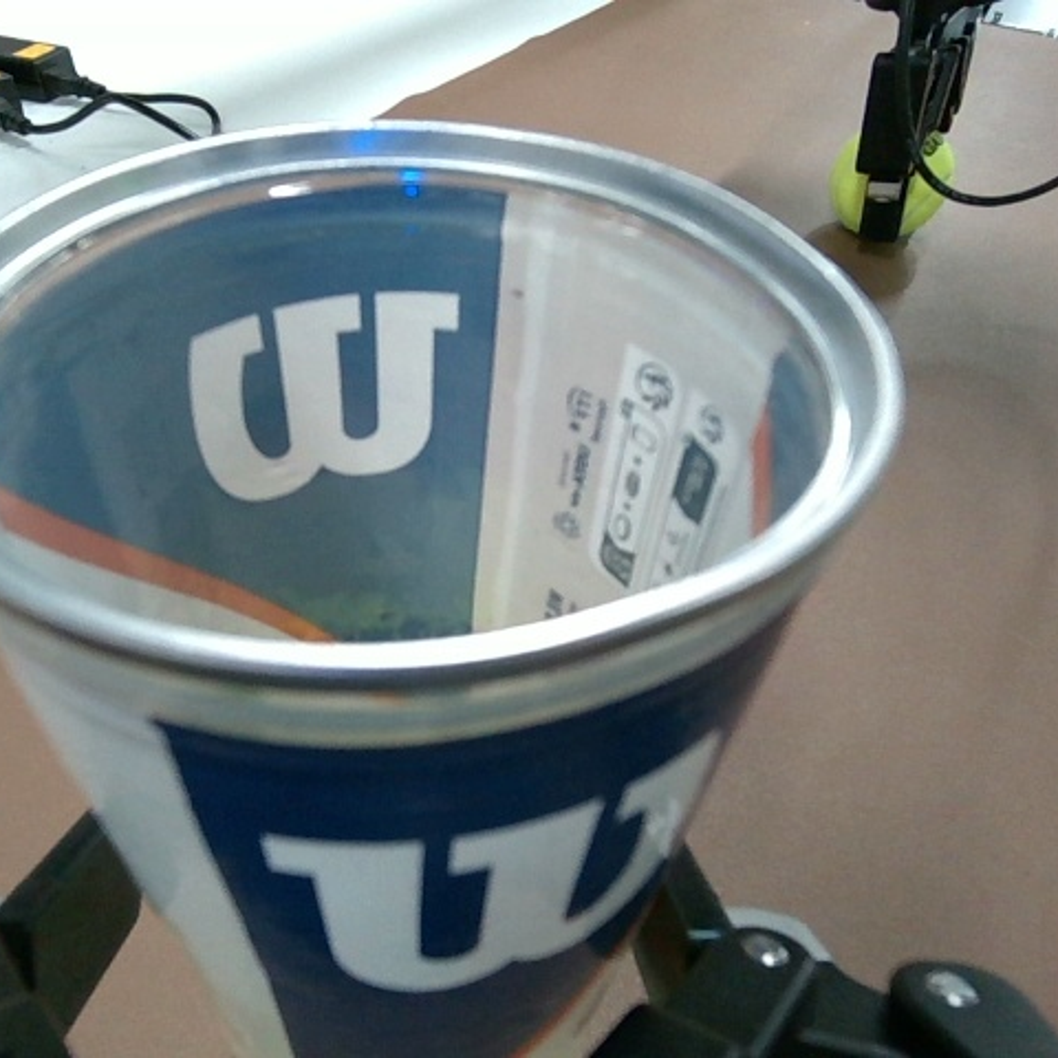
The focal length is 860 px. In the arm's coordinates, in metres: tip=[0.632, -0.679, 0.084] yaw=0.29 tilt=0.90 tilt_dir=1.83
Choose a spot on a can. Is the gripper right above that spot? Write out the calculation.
Can: at (384, 576)
Going straight down, the gripper lands at: (388, 1001)
Gap right in the picture: about 0.000 m
Gap up in the picture: about 0.028 m
Picture right, in the arm's axes = (cos(yaw), sin(yaw)) = (cos(0.29), sin(0.29)) = (0.958, 0.286)
Picture up, in the arm's axes = (-sin(yaw), cos(yaw)) = (-0.286, 0.958)
Move = gap right * picture right + gap up * picture up = 0.000 * (0.958, 0.286) + 0.028 * (-0.286, 0.958) = (-0.008, 0.027) m
Goal = tip + move = (0.632, -0.679) + (-0.008, 0.027) = (0.624, -0.652) m
Distance to move = sqrt((-0.008)^2 + 0.027^2) = 0.028 m
Lined up (within 0.02 m)? 0.028 >= 0.02, so no
